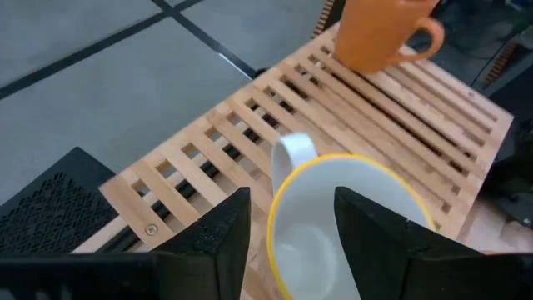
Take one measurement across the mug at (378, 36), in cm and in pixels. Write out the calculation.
Real span: about 11.2 cm
Edges: (337, 36), (443, 36)
Span in the image = 443 - 337 = 106 px
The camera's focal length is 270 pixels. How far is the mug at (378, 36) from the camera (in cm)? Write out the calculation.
Depth = focal length * real span / span in the image = 270 * 11.2 / 106 = 28.5 cm
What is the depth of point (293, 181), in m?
0.152
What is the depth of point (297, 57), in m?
0.337
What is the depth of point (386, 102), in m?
0.322
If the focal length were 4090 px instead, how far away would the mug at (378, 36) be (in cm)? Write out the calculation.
Depth = focal length * real span / span in the image = 4090 * 11.2 / 106 = 432.2 cm
